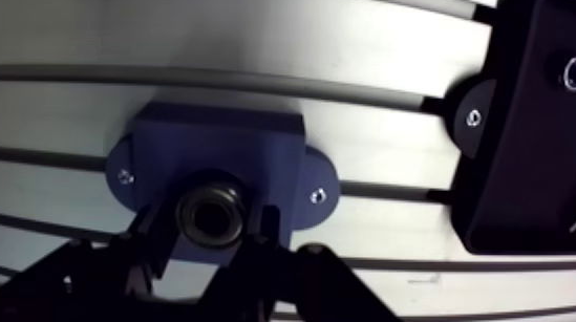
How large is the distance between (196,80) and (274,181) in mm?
61

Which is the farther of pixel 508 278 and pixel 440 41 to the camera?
pixel 508 278

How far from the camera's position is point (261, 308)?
0.351ft

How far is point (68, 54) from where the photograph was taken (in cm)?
17.1

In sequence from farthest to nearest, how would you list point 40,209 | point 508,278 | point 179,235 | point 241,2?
1. point 508,278
2. point 40,209
3. point 179,235
4. point 241,2

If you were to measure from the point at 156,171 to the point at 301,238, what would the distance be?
0.090 metres

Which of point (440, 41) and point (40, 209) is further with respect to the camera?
point (40, 209)

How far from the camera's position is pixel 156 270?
0.143 meters

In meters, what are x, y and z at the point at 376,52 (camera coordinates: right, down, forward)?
(0.040, -0.049, 0.175)

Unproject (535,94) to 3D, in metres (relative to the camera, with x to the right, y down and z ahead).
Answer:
(0.129, -0.035, 0.179)

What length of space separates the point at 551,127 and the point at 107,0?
23.6 cm

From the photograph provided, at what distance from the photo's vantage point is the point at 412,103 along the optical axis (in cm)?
19.5

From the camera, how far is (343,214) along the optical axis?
0.214 metres

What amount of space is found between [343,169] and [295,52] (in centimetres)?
6.4

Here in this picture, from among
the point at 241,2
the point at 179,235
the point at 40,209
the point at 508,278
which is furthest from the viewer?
the point at 508,278

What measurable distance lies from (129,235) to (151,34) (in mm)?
92

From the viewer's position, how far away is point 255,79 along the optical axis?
0.186 m

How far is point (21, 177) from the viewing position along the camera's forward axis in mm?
202

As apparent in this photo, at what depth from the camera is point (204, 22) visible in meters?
0.168

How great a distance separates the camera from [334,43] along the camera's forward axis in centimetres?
17.3

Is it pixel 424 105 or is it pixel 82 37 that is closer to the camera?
pixel 82 37

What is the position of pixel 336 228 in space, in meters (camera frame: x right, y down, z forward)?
(0.026, 0.037, 0.218)

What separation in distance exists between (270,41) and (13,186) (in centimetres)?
17.7
